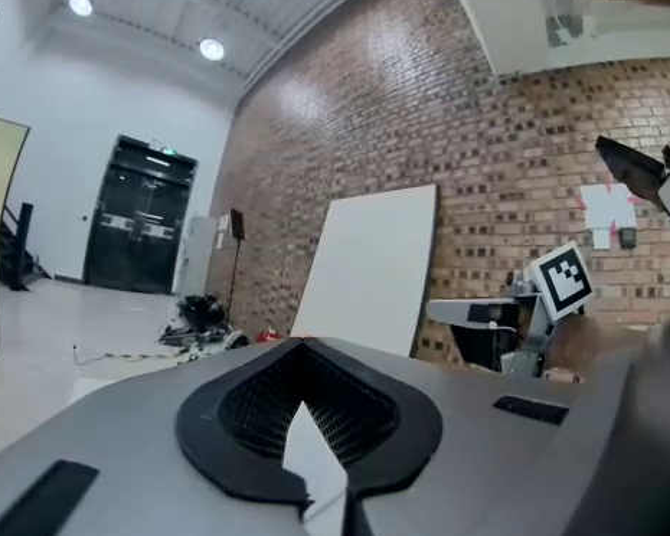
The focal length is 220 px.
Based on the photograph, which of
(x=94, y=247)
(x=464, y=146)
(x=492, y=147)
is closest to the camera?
(x=492, y=147)

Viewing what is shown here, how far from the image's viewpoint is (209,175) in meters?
4.374

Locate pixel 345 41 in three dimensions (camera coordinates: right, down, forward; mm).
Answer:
(271, -2898, 1944)

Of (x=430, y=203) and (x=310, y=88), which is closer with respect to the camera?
(x=430, y=203)

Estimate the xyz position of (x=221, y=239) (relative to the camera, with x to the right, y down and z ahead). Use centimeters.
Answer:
(-207.8, -47.8, 361.6)

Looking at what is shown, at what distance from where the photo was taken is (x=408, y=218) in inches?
52.26

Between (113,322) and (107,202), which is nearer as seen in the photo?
(113,322)

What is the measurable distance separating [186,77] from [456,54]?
19.376 feet

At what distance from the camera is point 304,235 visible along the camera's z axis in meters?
2.102

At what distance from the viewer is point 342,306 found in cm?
144.0

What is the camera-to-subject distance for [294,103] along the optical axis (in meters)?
2.522

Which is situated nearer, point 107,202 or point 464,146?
point 464,146

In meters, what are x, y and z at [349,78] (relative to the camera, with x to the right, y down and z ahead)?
(0.240, -2.042, 1.862)

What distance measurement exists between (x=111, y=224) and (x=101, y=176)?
1028 mm

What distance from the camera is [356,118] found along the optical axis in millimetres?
1773

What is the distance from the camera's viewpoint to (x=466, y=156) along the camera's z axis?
3.887 ft

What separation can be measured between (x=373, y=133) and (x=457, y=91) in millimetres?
737

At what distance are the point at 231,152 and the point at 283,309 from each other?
12.984 feet

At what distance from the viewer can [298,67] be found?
2.595 m

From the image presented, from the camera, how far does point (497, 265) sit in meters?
1.078

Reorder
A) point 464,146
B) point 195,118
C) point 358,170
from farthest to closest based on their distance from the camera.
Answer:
point 195,118 > point 358,170 > point 464,146

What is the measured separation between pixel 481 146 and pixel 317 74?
245.6 centimetres

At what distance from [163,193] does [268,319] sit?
12.927ft
